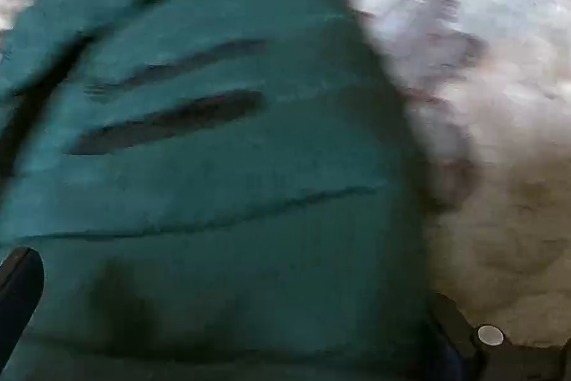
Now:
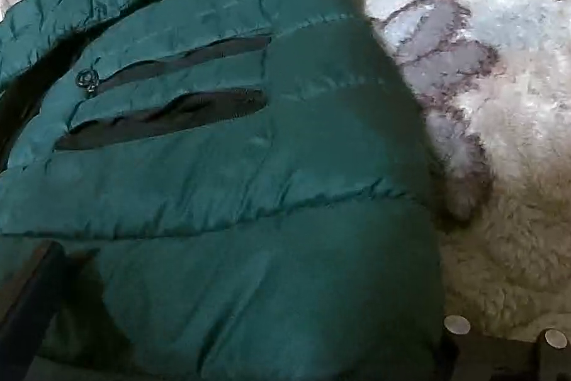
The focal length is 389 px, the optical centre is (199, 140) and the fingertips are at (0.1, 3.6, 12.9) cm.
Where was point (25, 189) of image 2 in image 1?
[43, 194]
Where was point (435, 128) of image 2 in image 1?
[422, 119]
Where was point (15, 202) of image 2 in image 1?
[34, 207]
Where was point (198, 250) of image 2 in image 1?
[207, 245]
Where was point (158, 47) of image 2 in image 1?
[162, 51]
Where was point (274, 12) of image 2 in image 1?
[270, 12]
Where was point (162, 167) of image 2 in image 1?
[171, 169]
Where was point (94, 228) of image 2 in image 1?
[110, 228]
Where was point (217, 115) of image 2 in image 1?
[220, 117]
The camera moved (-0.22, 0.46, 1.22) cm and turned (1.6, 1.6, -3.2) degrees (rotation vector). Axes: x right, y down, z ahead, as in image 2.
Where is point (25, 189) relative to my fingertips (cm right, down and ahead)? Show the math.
Same point in image 1: (43, 194)
Lens distortion: too large to triangulate
Estimated depth ~ 16.9 cm
Right of the camera ~ -8.2 cm
Down from the camera ~ 2.3 cm
From the fingertips = (right, down, depth) - fingertips = (-8.2, 2.3, 16.9) - (0.1, 3.6, 12.9) = (-8.3, -1.3, 4.0) cm
Would the fingertips close on that exact spot? no
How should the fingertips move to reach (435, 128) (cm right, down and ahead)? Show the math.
Same point in image 1: (422, 119)
Lens distortion: too large to triangulate
Estimated depth ~ 11.4 cm
Right of the camera ~ 8.0 cm
Down from the camera ~ -0.4 cm
From the fingertips = (right, down, depth) - fingertips = (8.0, -0.4, 11.4) - (0.1, 3.6, 12.9) = (7.9, -4.0, -1.5) cm
Would the fingertips close on that exact spot? no
